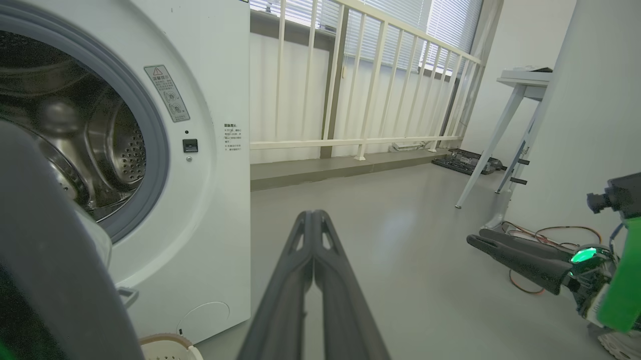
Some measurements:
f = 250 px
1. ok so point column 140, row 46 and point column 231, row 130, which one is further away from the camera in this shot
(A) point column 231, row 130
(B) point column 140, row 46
A
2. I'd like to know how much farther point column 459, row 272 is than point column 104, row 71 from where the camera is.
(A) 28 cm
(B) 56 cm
B
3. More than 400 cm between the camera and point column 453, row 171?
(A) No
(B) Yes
A
